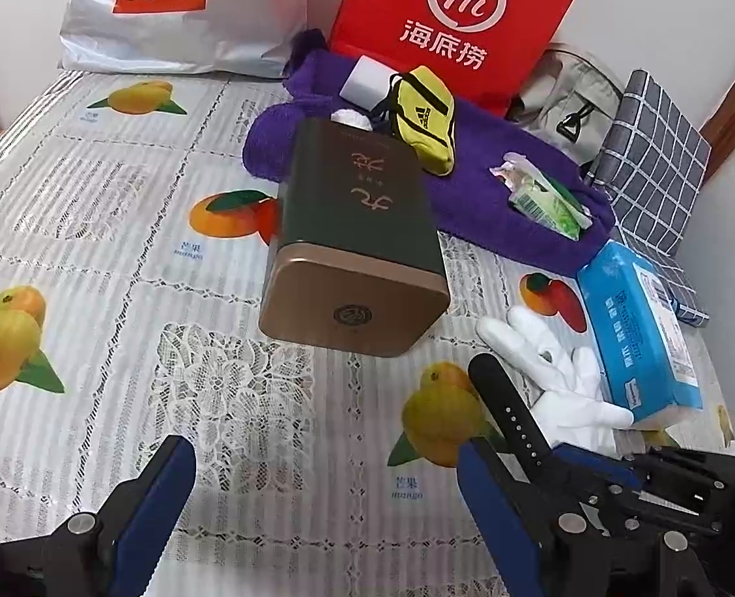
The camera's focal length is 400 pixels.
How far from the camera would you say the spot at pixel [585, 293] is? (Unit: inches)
13.4 in
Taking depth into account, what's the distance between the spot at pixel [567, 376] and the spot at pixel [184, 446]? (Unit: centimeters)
24.7 cm
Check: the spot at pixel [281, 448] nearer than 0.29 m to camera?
yes
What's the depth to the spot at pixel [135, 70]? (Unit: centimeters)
29.5 cm
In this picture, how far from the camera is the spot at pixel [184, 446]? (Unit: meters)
0.099 m
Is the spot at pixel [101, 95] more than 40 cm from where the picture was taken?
no
